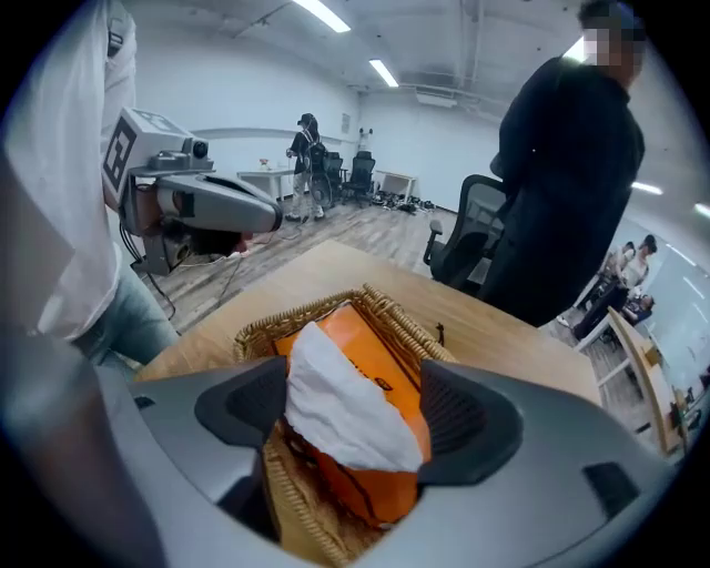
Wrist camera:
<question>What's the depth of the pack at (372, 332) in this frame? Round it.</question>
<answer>6 in.</answer>
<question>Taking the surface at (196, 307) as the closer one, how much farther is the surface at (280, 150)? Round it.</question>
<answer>58 in.</answer>
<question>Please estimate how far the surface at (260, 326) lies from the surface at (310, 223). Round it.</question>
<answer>101 in.</answer>
